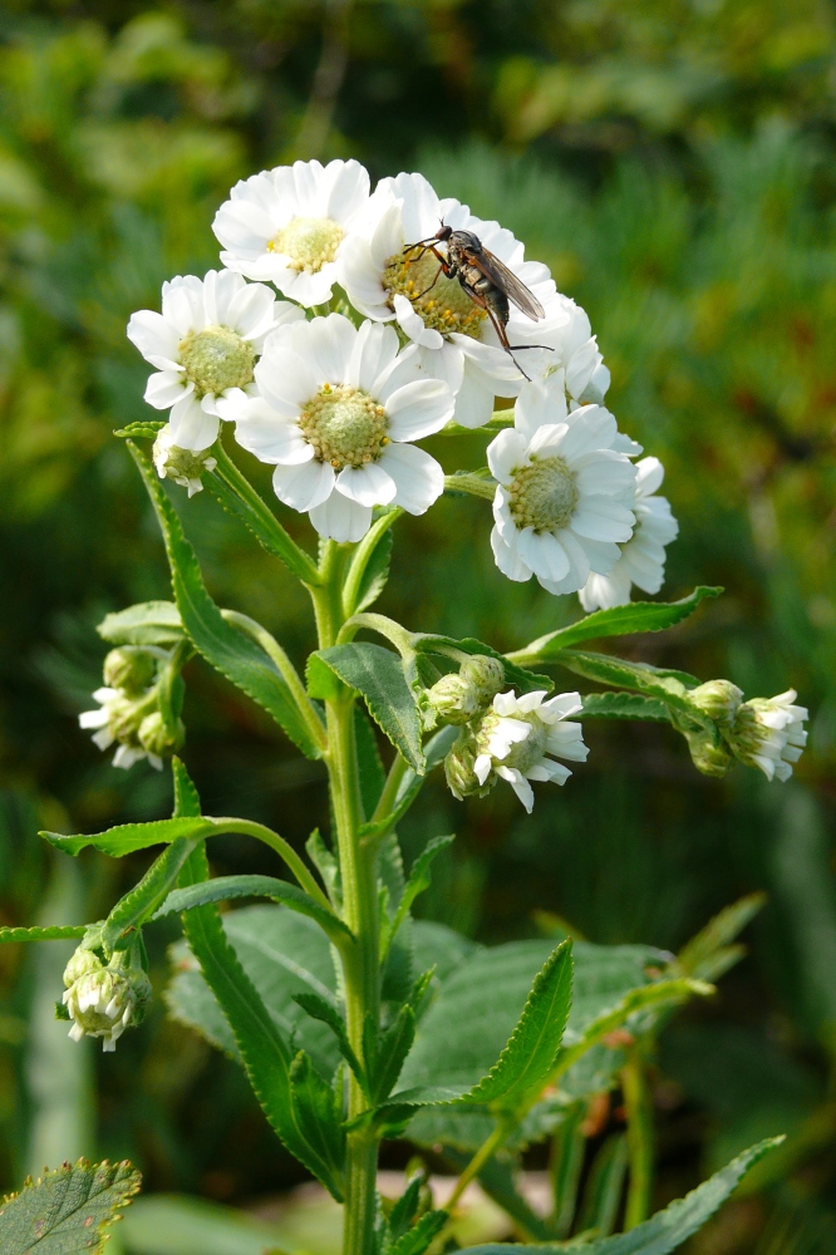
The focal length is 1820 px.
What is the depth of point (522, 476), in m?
0.12
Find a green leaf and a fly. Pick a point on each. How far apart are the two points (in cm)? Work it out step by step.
Green leaf: pixel (217, 628), depth ~ 12.5 cm
Fly: pixel (482, 283), depth ~ 11.8 cm
Gap across the image ~ 2.9 cm
Depth gap = 12.5 - 11.8 = 0.7 cm
Distance = sqrt(gap across the image**2 + depth gap**2) = sqrt(2.9**2 + 0.7**2) = 3.0 cm
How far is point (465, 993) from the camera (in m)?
0.15
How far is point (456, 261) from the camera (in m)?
0.12
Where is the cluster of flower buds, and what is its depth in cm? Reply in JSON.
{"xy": [746, 731], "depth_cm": 12.3}
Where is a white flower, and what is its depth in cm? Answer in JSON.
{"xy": [447, 301], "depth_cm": 12.0}
